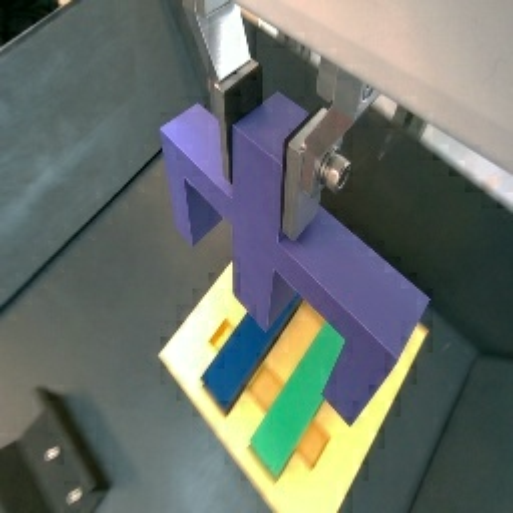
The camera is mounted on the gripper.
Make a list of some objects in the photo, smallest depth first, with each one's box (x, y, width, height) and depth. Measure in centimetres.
1. green block: [250, 325, 95, 152], 31.5 cm
2. yellow board: [160, 267, 267, 246], 32.6 cm
3. blue block: [202, 299, 99, 114], 34.0 cm
4. black metal bracket: [0, 389, 108, 124], 37.8 cm

